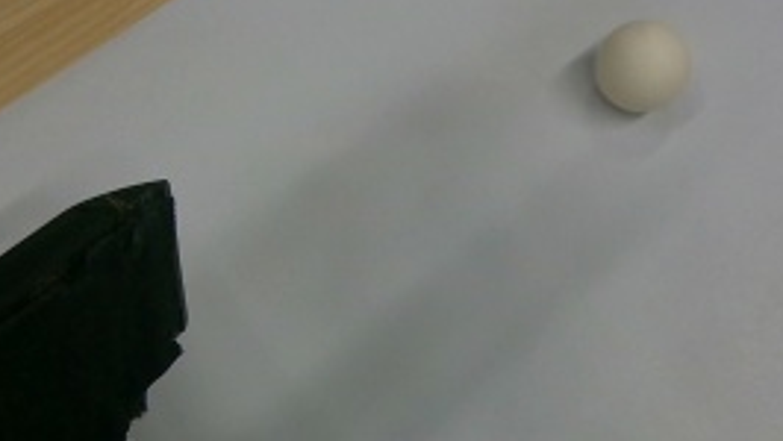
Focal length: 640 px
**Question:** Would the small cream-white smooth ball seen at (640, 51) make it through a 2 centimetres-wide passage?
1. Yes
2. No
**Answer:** 2

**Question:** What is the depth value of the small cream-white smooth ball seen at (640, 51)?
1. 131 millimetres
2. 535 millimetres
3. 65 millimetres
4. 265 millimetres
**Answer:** 4

